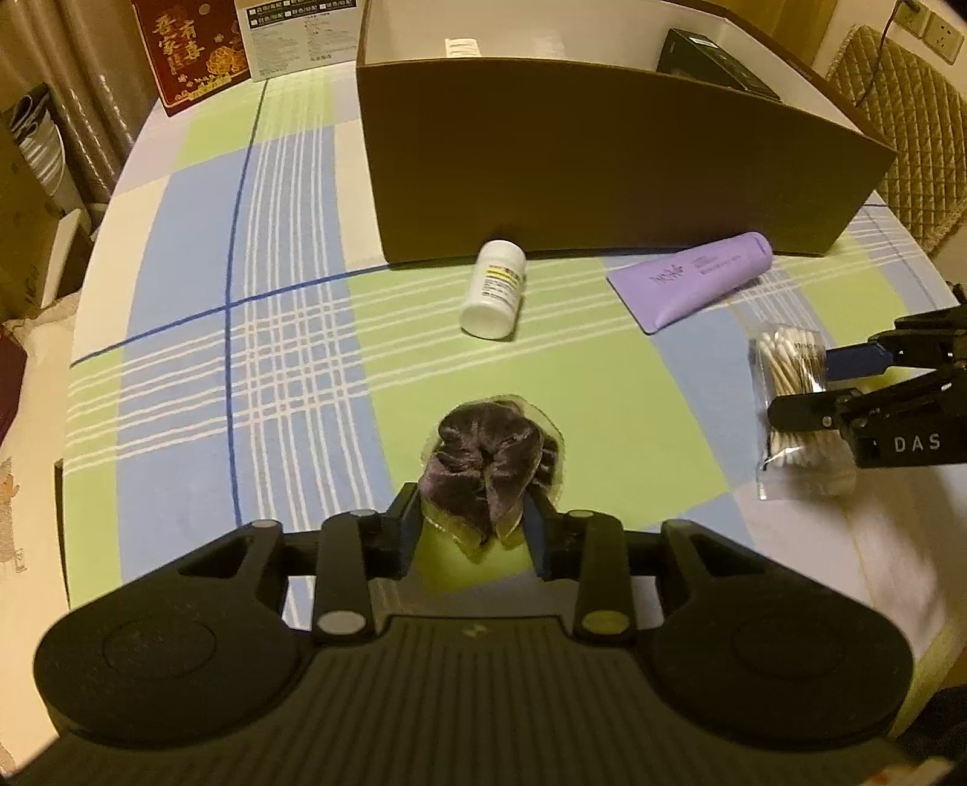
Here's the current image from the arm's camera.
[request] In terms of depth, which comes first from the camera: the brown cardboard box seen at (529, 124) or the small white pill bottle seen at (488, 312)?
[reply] the brown cardboard box
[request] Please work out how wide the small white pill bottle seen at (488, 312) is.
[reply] 1.0 in
